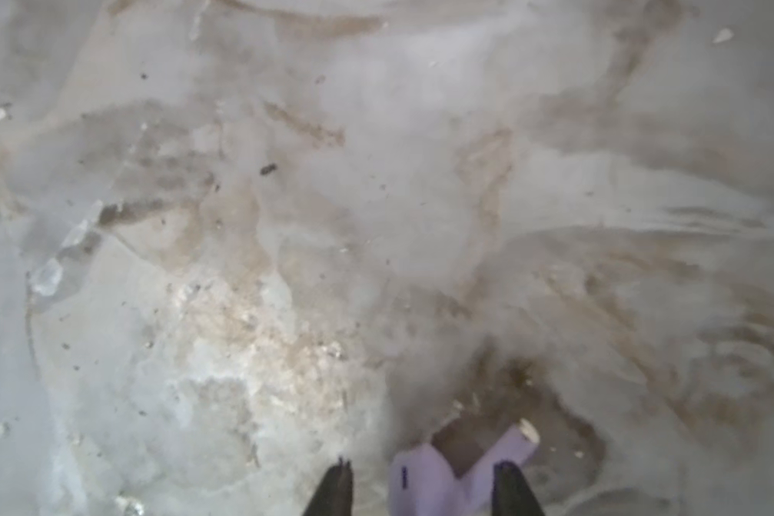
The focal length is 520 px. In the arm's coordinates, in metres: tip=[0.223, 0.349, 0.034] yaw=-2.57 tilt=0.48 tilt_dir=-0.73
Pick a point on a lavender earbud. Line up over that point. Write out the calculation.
Lavender earbud: at (431, 499)
Where the gripper would land: (421, 477)
Gap right in the picture ≈ 0.002 m
Gap up in the picture ≈ -0.004 m
Picture right, in the arm's axes = (cos(yaw), sin(yaw)) = (cos(-2.57), sin(-2.57)) = (-0.841, -0.541)
Picture up, in the arm's axes = (-sin(yaw), cos(yaw)) = (0.541, -0.841)
Move = gap right × picture right + gap up × picture up = 0.002 × (-0.841, -0.541) + (-0.004) × (0.541, -0.841) = (-0.004, 0.002) m
New position = tip + move = (0.223, 0.349) + (-0.004, 0.002) = (0.219, 0.351) m
Length of the move = √((-0.004)² + 0.002²) = 0.004 m
Lined up to begin with (within 0.02 m)? 0.004 < 0.02, so yes
